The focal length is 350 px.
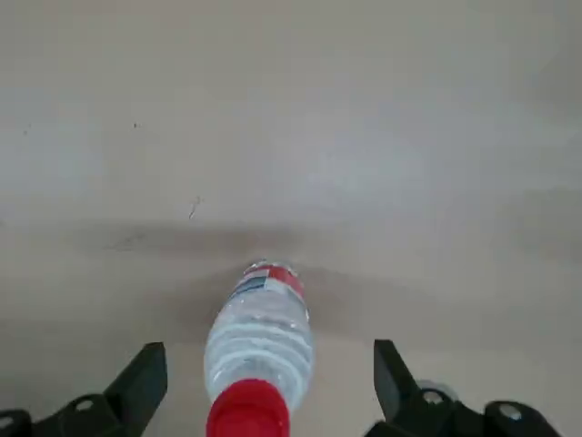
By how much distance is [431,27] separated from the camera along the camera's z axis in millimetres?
330

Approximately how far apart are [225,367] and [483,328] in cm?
28.6

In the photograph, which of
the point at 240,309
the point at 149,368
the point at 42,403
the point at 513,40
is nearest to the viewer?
the point at 149,368

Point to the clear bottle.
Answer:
(260,341)

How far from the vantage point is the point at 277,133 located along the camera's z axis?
13.24 inches

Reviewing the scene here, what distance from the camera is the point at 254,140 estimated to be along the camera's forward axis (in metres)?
0.337

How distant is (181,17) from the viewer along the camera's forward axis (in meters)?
0.330

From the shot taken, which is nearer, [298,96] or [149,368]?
[149,368]

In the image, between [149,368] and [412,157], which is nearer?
[149,368]

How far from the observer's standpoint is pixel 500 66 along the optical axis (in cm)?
33.1

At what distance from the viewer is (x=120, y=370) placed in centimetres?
35.1

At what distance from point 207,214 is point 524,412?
295mm

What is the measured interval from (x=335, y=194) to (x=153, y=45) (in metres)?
0.224

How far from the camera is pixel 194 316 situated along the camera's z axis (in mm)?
347

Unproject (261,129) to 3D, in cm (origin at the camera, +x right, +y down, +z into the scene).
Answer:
(-2.9, -8.6, 33.6)

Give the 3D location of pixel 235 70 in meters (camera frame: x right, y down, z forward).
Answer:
(-0.054, -0.142, 0.333)

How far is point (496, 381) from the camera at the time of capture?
34.9 centimetres

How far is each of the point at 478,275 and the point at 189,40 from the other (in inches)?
14.13
